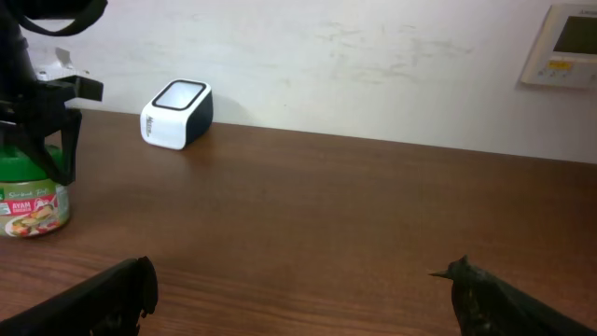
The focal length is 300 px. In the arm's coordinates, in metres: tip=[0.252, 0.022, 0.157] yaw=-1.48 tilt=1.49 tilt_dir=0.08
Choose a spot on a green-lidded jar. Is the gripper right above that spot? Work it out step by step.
Green-lidded jar: at (34, 197)
Spot straight below the gripper: below the image
Offset right in the image ≈ -0.254 m
Offset up in the image ≈ 0.177 m
Image right, in the arm's axes = (cos(yaw), sin(yaw)) = (cos(-1.48), sin(-1.48)) = (0.091, -0.996)
Image up, in the arm's axes = (-sin(yaw), cos(yaw)) = (0.996, 0.091)
Move = offset right · image right + offset up · image up = -0.254 · (0.091, -0.996) + 0.177 · (0.996, 0.091) = (0.153, 0.269) m
Goal = tip + move = (0.252, 0.022) + (0.153, 0.269) = (0.405, 0.291) m
Distance to move = √(0.153² + 0.269²) = 0.309 m
Lined up (within 0.02 m)? 0.309 ≥ 0.02, so no
